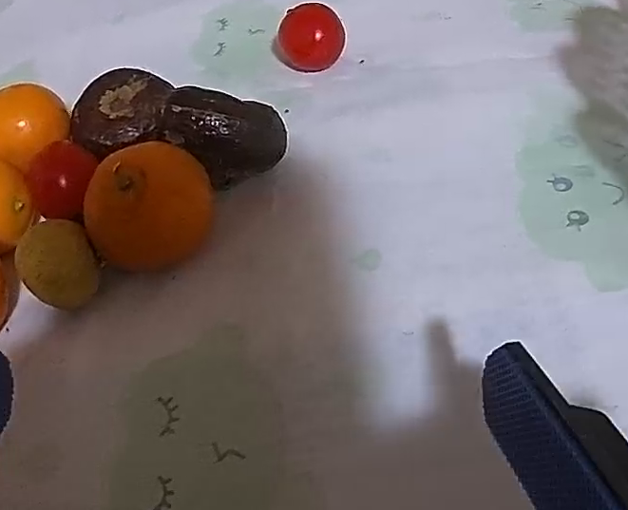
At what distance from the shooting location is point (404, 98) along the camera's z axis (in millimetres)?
207

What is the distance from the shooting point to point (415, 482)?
12.6cm

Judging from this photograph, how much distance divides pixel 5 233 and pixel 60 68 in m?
0.122

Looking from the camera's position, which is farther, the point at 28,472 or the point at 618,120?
the point at 618,120

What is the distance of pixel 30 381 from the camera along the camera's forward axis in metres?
0.152

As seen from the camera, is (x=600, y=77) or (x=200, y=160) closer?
(x=200, y=160)

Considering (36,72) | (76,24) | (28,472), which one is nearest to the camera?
(28,472)

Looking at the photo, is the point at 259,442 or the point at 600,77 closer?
the point at 259,442

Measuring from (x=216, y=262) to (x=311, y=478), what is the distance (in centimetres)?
7.1

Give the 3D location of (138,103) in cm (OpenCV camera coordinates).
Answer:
(-6.2, -5.4, 19.6)

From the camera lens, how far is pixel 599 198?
16.7cm

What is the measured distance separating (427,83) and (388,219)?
6.9cm

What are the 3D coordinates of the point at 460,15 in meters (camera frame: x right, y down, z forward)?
(0.067, -0.104, 0.238)

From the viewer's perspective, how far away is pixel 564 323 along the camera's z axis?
0.144m

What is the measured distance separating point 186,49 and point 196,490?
0.194 metres

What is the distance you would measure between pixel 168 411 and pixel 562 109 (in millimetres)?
164

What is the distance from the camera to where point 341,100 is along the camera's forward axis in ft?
0.694

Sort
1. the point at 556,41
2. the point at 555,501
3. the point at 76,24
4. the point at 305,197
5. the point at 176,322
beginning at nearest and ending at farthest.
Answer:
the point at 555,501
the point at 176,322
the point at 305,197
the point at 556,41
the point at 76,24

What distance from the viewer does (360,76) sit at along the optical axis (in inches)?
8.63

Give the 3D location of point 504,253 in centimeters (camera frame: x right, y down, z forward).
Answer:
(5.4, 0.0, 16.1)

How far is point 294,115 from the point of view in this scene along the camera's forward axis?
0.210 metres

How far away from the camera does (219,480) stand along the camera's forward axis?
0.131 metres

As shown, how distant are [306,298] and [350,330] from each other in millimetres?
16
